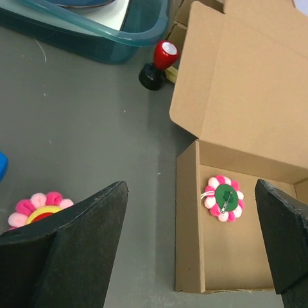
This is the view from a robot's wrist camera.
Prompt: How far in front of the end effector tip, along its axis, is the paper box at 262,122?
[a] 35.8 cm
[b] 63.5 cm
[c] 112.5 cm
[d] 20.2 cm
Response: d

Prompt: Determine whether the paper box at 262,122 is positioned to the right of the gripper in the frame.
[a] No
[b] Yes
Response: b

